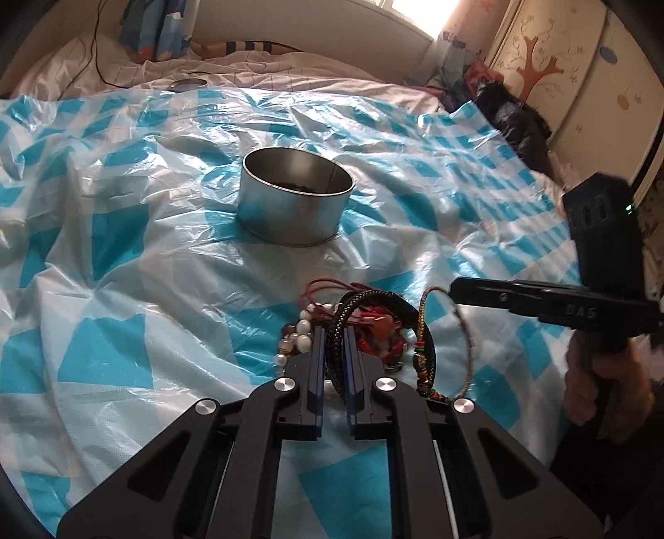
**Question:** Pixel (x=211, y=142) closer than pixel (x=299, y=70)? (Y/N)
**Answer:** Y

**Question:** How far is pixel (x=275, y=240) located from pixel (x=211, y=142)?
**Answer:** about 176 mm

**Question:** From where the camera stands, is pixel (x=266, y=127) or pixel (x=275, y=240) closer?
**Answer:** pixel (x=275, y=240)

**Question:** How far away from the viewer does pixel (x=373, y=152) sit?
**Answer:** about 398 mm

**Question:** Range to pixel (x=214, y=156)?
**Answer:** about 260 mm

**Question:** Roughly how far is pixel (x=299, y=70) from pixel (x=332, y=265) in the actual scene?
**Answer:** about 827 mm

